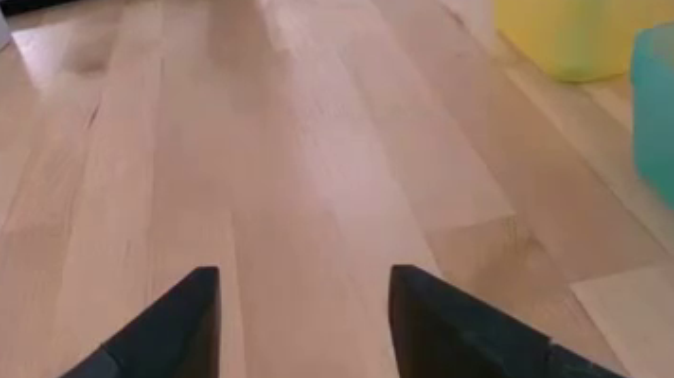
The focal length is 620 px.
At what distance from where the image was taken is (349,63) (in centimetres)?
46.0

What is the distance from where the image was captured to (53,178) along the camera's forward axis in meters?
0.39

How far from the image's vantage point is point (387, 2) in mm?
539

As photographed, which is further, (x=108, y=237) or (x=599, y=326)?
(x=108, y=237)

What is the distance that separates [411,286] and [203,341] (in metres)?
0.03

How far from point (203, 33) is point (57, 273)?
0.30 metres

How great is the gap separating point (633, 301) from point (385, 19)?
318 millimetres

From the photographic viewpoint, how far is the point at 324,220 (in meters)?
0.33

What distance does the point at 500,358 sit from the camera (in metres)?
0.07

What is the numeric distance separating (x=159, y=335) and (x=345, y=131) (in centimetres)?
32.3

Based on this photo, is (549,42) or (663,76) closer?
(663,76)

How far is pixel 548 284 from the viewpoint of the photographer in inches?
10.92

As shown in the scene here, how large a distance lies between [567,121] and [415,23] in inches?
6.77

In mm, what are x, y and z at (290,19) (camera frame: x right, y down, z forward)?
(-42, -149, 540)

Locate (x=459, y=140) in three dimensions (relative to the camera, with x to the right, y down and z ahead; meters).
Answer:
(0.069, -0.028, 0.368)

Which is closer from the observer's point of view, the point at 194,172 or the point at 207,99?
the point at 194,172

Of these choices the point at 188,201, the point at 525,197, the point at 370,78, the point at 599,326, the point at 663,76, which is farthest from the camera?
the point at 370,78

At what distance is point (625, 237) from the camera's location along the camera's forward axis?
0.968 ft

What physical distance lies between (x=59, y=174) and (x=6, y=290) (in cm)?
10.5

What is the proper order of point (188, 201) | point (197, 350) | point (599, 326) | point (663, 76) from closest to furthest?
1. point (197, 350)
2. point (599, 326)
3. point (663, 76)
4. point (188, 201)

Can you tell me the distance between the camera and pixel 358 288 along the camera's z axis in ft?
0.94

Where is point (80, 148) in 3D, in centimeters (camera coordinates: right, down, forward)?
(-18.2, -2.9, 41.5)

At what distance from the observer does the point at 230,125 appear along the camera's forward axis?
41.2 centimetres
